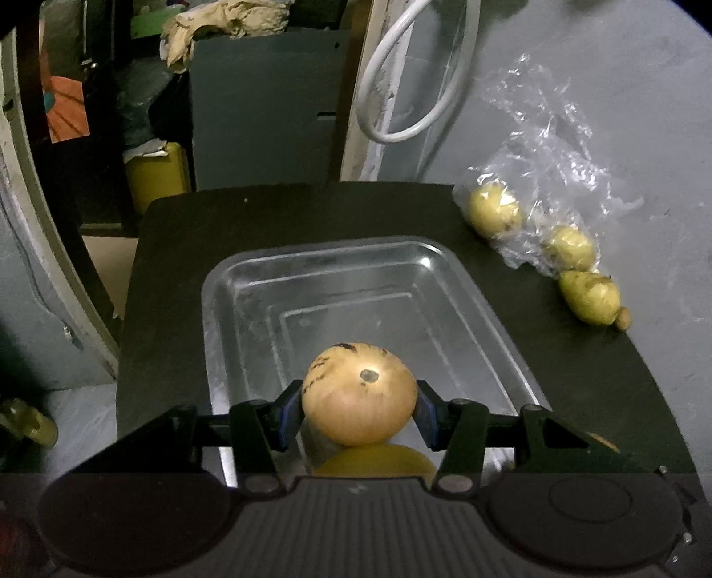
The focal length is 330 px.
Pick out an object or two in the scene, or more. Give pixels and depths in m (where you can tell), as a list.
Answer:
- dark table (187, 276): 0.231 m
- white electrical cable (366, 84)
- yellow plastic canister (158, 176): 1.171 m
- grey cabinet (263, 116): 0.798 m

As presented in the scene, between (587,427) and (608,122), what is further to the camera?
(608,122)

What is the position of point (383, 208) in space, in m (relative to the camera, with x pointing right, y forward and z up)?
(0.027, 0.334, 0.103)

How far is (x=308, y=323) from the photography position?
22.4 cm

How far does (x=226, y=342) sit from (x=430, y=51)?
0.585 meters

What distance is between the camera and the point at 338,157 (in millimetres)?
719

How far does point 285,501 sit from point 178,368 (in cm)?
16.6

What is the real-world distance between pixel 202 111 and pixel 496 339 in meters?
0.922

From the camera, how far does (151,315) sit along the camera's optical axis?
0.203 metres

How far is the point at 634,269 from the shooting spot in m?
0.273

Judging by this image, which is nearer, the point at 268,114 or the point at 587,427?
the point at 587,427

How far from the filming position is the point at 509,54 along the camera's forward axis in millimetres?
348

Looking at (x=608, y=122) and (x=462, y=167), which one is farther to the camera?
(x=462, y=167)

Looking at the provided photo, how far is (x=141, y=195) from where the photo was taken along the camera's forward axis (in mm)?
1213

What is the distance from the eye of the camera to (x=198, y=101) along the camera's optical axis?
2.269 feet

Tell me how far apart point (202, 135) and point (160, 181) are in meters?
0.597

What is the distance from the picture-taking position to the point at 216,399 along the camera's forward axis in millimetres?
163

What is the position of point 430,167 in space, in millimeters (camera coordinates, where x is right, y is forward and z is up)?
(148, 618, 284)
